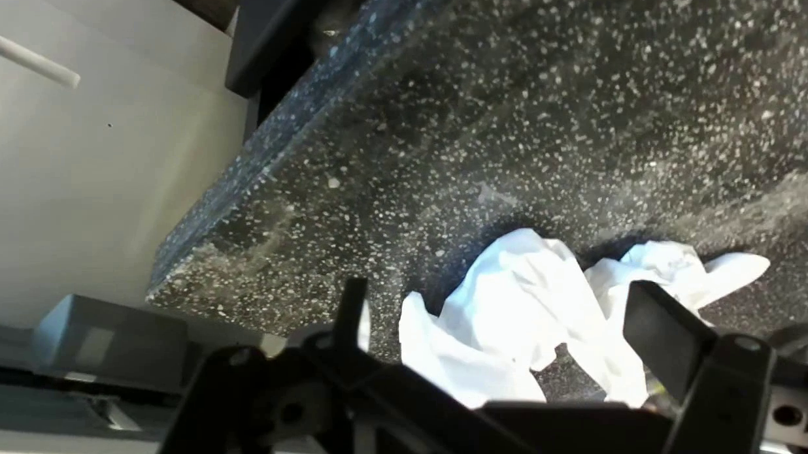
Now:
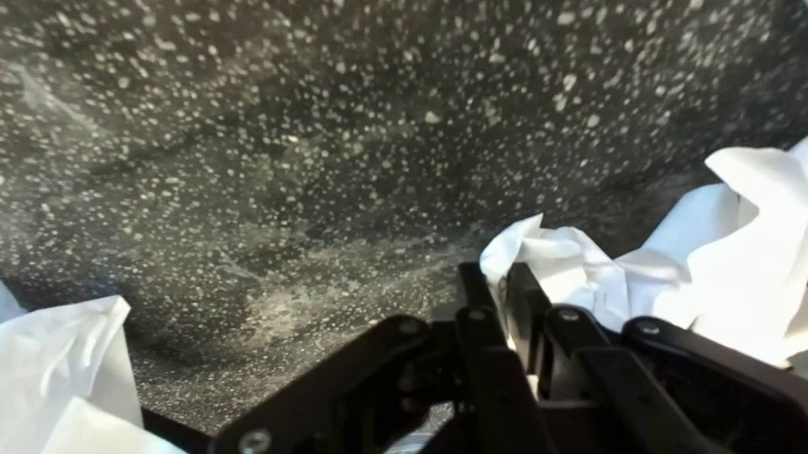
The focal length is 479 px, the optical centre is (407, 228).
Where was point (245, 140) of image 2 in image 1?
[617, 175]
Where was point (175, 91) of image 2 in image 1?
[578, 161]
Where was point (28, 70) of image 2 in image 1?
[486, 182]
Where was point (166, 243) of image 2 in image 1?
hidden
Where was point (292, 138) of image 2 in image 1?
[653, 162]
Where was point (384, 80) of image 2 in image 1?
[733, 102]
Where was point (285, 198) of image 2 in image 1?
[635, 204]
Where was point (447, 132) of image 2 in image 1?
[778, 118]
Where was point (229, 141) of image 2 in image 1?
[604, 179]
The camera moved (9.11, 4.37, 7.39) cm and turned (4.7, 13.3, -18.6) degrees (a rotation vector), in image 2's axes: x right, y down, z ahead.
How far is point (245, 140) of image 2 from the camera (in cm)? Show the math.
Same point in image 1: (617, 175)
Lens distortion: small
Corrected for the turn = (617, 175) rotated by (-4.7, -13.3, 18.6) degrees = (496, 264)
Shift in x = 496 - 245 = 251 px
Pixels from centre = 496 - 407 = 89 px
Depth = (focal length × move right - pixels from centre × move ahead) / shift = (479 × 9.11 - 89 × 7.39) / 251 = (4363.69 - 657.71) / 251 = 3705.98 / 251 = 14.8 cm
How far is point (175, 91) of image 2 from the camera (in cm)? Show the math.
Same point in image 1: (578, 161)
Lens distortion: small
Corrected for the turn = (578, 161) rotated by (-4.7, -13.3, 18.6) degrees = (467, 240)
Shift in x = 467 - 175 = 292 px
Pixels from centre = 467 - 407 = 60 px
Depth = (focal length × move right - pixels from centre × move ahead) / shift = (479 × 9.11 - 60 × 7.39) / 292 = (4363.69 - 443.4) / 292 = 3920.29 / 292 = 13.4 cm
